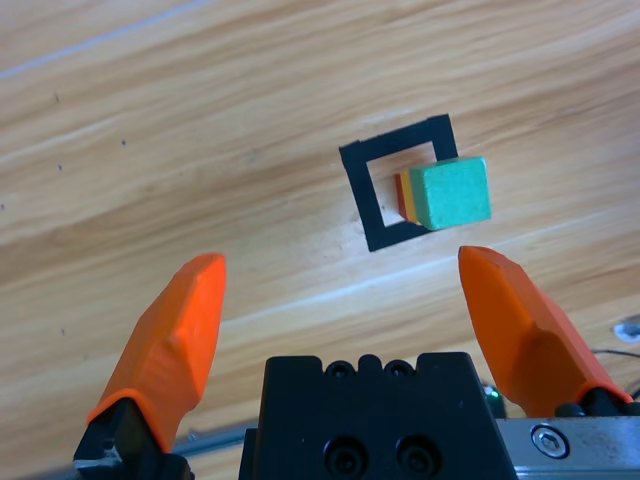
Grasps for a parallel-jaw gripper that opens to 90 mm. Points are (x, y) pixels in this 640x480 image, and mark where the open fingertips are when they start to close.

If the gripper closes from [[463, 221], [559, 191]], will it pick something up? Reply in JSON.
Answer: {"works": false, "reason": "finger_hits_object"}

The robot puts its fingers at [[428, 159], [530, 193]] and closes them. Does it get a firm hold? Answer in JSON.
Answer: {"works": false, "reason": "finger_hits_object"}

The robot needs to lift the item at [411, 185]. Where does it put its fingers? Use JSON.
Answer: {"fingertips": [[397, 210], [491, 175]]}

